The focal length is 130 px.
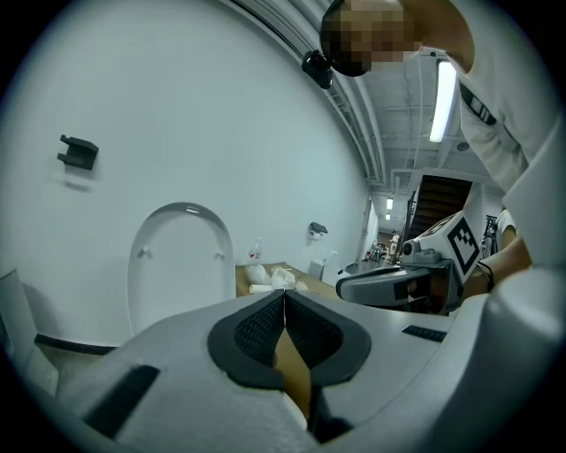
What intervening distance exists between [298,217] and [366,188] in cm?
294.0

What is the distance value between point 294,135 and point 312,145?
27.2cm

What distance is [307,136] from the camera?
1104 mm

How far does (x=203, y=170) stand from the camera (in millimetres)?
579

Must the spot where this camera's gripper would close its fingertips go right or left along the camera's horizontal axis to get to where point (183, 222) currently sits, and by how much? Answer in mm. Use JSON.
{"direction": "left", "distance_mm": 330}

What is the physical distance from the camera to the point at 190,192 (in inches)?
21.87

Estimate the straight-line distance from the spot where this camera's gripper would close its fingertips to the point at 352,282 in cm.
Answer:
6.2

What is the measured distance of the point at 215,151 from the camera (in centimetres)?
59.9

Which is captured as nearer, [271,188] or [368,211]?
[271,188]

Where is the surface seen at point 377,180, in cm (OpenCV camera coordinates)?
(232.0, -108.8, 279.6)

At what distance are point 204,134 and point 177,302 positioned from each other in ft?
2.435

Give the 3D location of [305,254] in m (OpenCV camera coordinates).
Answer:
(0.241, 0.304, 1.364)

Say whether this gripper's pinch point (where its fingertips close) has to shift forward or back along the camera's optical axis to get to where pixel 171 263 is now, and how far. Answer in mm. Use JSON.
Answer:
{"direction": "forward", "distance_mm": 234}

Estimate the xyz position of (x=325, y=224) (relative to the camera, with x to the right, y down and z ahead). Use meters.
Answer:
(0.537, -0.012, 1.607)

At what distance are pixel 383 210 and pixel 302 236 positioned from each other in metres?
4.429

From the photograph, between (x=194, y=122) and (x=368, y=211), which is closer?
(x=194, y=122)

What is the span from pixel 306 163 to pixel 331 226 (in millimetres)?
932

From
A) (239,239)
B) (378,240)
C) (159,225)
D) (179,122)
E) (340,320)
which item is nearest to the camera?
(340,320)

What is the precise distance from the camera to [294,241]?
118.5cm

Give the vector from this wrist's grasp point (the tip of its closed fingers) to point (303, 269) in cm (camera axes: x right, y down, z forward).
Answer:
(22.1, 42.1, 127.5)

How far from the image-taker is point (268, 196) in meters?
0.900

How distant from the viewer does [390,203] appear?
3.711 meters

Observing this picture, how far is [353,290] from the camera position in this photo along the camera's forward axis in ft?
0.375

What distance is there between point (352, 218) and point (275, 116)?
229.5cm

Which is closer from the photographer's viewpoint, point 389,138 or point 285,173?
point 285,173

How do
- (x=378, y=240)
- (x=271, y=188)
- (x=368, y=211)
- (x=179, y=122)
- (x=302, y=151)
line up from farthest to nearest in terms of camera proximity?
(x=378, y=240) > (x=368, y=211) > (x=302, y=151) > (x=271, y=188) > (x=179, y=122)

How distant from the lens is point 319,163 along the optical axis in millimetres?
1311
